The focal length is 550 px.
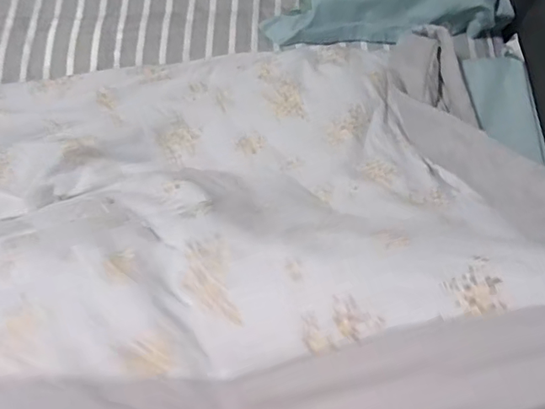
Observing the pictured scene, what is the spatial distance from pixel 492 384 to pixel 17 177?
2.717ft

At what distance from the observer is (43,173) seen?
3.137 ft

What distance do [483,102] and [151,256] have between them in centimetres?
62.9

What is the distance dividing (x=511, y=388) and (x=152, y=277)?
330mm

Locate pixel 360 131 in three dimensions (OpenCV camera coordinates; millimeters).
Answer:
(144, -114, 856)

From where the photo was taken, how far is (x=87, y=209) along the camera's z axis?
0.70m

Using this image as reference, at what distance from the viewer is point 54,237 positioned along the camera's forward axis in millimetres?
615

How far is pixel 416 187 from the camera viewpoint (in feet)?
2.51

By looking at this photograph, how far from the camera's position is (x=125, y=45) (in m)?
1.11

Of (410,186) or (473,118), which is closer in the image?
(410,186)

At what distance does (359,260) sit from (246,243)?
11.1 cm

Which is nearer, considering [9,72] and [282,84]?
[282,84]

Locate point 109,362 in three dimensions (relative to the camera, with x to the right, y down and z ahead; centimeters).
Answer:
(-13.7, 13.6, 49.6)

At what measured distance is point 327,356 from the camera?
16.42 inches

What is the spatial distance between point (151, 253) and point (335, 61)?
0.53 m

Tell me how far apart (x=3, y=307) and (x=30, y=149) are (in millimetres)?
471

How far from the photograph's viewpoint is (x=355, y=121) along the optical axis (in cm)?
85.6

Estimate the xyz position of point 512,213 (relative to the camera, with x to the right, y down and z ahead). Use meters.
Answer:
(0.264, 0.010, 0.570)

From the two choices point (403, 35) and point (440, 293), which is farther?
point (403, 35)

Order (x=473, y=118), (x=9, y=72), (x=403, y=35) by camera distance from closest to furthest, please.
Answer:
(x=473, y=118), (x=403, y=35), (x=9, y=72)

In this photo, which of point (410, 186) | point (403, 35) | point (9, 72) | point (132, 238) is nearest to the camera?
point (132, 238)

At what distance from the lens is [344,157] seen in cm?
83.0

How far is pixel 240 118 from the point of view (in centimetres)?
97.5
